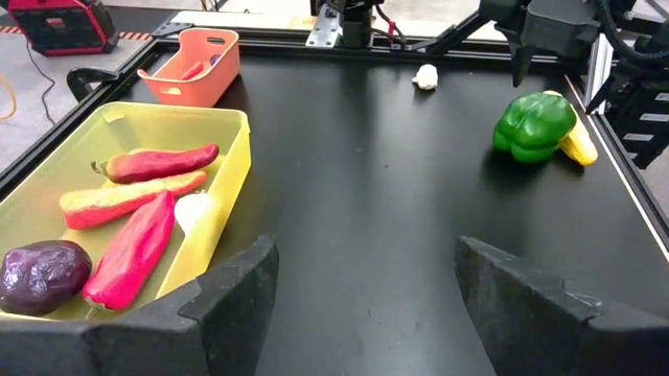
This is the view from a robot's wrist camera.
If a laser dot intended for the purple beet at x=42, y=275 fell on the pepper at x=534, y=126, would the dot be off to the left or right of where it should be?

Right

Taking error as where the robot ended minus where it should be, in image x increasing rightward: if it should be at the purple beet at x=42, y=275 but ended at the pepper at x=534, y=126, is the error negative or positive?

Positive

